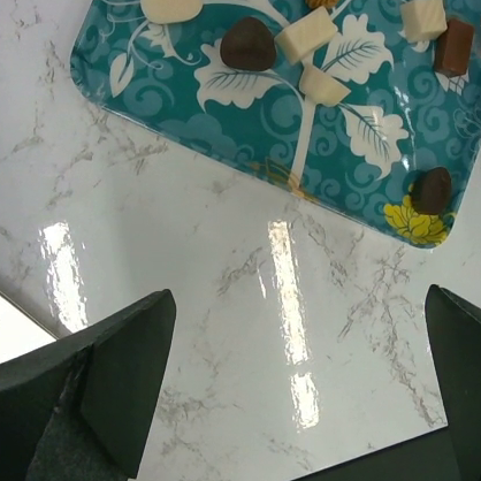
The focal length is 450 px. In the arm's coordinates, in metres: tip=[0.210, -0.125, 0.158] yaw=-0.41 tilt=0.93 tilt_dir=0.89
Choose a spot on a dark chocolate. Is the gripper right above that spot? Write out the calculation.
Dark chocolate: pixel (247, 46)
Going straight down, the gripper lands at: (223, 273)
Offset right in the image: about 0.009 m
Offset up in the image: about 0.134 m
Image right, in the arm's axes = (cos(yaw), sin(yaw)) = (cos(-0.41), sin(-0.41)) = (0.917, -0.399)
Image up, in the arm's axes = (-sin(yaw), cos(yaw)) = (0.399, 0.917)
Move = offset right * image right + offset up * image up = 0.009 * (0.917, -0.399) + 0.134 * (0.399, 0.917) = (0.062, 0.119) m
New position = tip + move = (0.210, -0.125) + (0.062, 0.119) = (0.272, -0.006) m
Length of the move = sqrt(0.062^2 + 0.119^2) = 0.134 m
Lined up (within 0.02 m)? 0.134 >= 0.02, so no
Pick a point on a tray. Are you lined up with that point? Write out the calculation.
Tray: pixel (353, 157)
Going straight down, the gripper lands at: (223, 273)
Offset right in the image: about 0.089 m
Offset up in the image: about 0.079 m
Image right, in the arm's axes = (cos(yaw), sin(yaw)) = (cos(-0.41), sin(-0.41)) = (0.917, -0.399)
Image up, in the arm's axes = (-sin(yaw), cos(yaw)) = (0.399, 0.917)
Move = offset right * image right + offset up * image up = 0.089 * (0.917, -0.399) + 0.079 * (0.399, 0.917) = (0.113, 0.037) m
New position = tip + move = (0.210, -0.125) + (0.113, 0.037) = (0.323, -0.088) m
Length of the move = sqrt(0.113^2 + 0.037^2) = 0.119 m
Lined up (within 0.02 m)? 0.119 >= 0.02, so no
